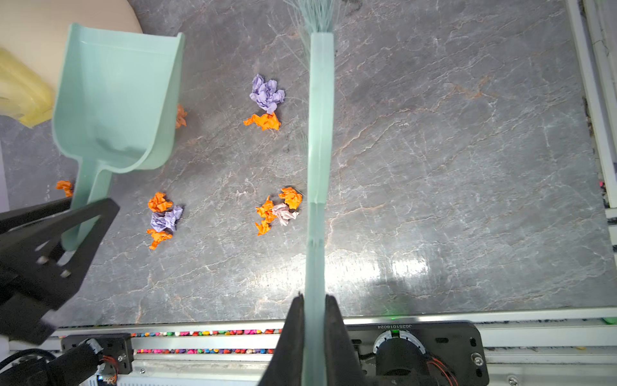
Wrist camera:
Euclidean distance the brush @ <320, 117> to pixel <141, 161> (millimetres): 186
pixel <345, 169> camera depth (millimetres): 310
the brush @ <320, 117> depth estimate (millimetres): 87
